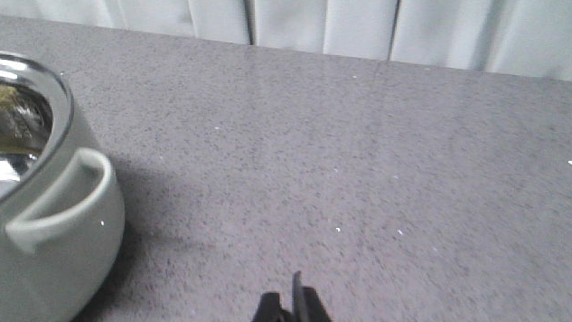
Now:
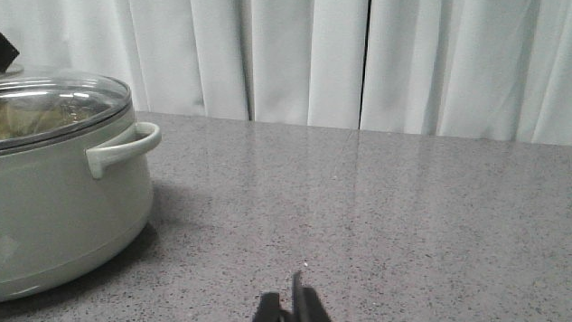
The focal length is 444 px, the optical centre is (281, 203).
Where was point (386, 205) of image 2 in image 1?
[420, 206]
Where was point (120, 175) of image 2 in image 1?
[65, 234]
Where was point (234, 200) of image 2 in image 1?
[230, 195]
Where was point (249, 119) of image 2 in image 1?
[250, 43]
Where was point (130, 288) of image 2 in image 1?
out of view
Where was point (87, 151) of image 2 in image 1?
[9, 229]
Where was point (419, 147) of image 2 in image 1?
[465, 95]
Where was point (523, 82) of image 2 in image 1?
out of view
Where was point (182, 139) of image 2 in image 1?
[166, 81]
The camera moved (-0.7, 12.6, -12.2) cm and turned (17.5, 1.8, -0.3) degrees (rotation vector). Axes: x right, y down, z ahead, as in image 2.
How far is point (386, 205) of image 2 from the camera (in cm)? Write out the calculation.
In image 1: (420, 206)
Lens distortion: small
Without the rotation = (420, 206) rotated by (-17.5, -1.8, 0.3) degrees = (411, 346)
Disparity in y = 346 - 205 = 141 px
Pixels from centre = 346 - 203 = 143 px
Depth = (focal length * move down - pixels from centre * move ahead) / disparity = (444 * 12.6 - 143 * (-12.2)) / 141 = (5594.4 - (-1744.6)) / 141 = 7339 / 141 = 52.0 cm
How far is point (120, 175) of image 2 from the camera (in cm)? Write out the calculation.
In image 1: (65, 234)
Lens distortion: small
Without the rotation = (65, 234) rotated by (-17.5, -1.8, 0.3) degrees = (30, 378)
Disparity in y = 378 - 175 = 203 px
Pixels from centre = 378 - 203 = 175 px
Depth = (focal length * move down - pixels from centre * move ahead) / disparity = (444 * 12.6 - 175 * (-12.2)) / 203 = (5594.4 - (-2135)) / 203 = 7729.4 / 203 = 38.1 cm
